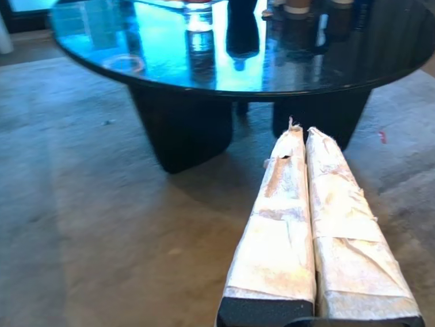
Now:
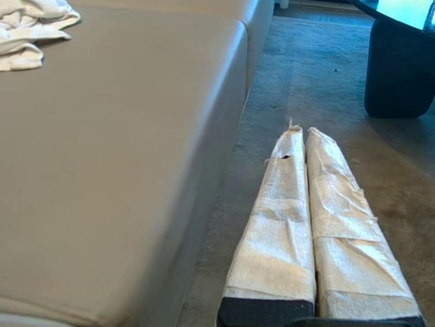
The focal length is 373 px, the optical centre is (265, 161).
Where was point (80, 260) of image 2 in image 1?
out of view
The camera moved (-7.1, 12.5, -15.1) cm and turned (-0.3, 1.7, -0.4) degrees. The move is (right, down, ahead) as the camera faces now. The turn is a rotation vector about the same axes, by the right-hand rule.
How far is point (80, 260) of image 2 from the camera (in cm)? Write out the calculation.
In image 1: out of view, so can't triangulate
Depth ~ 37.1 cm
